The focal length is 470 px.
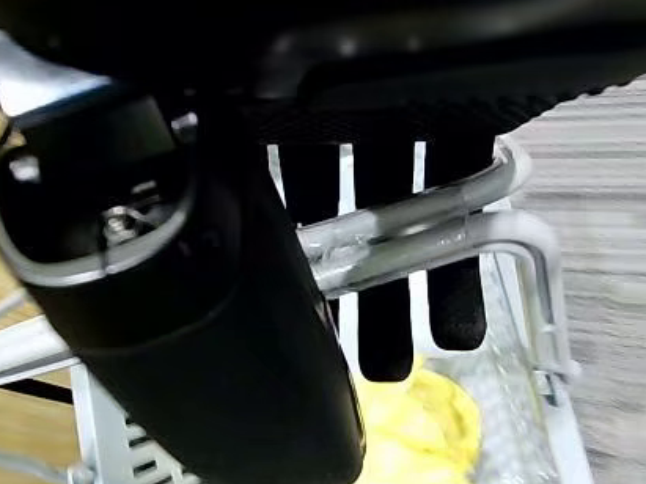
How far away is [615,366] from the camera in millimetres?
541

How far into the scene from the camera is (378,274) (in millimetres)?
104

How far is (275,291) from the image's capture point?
0.200 feet

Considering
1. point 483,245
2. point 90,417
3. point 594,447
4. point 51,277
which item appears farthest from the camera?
point 594,447

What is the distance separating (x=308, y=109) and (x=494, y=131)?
1.91 inches

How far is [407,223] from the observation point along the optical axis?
105 mm

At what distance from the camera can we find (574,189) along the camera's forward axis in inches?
26.29

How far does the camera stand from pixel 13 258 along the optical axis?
55mm

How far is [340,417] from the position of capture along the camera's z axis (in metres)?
0.076

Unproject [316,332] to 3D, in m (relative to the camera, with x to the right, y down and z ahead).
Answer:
(-0.001, 0.013, 0.068)

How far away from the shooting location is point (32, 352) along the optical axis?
15.6 centimetres

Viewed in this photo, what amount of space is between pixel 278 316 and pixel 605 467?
591mm

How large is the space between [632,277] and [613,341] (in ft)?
0.300

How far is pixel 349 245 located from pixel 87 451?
0.259 metres

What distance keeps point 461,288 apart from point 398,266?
26mm

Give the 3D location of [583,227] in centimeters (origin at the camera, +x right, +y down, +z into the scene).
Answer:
(35.7, -2.0, 63.7)

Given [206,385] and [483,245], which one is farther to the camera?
[483,245]

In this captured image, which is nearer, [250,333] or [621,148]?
[250,333]

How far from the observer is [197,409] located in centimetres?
6.3

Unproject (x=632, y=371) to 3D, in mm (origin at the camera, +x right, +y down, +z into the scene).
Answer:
(367, 153, 533)

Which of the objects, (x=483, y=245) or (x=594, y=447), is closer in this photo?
(x=483, y=245)

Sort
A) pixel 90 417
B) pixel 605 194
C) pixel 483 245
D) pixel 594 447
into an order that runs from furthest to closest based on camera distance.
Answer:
pixel 605 194, pixel 594 447, pixel 90 417, pixel 483 245

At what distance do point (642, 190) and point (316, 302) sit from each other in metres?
0.719
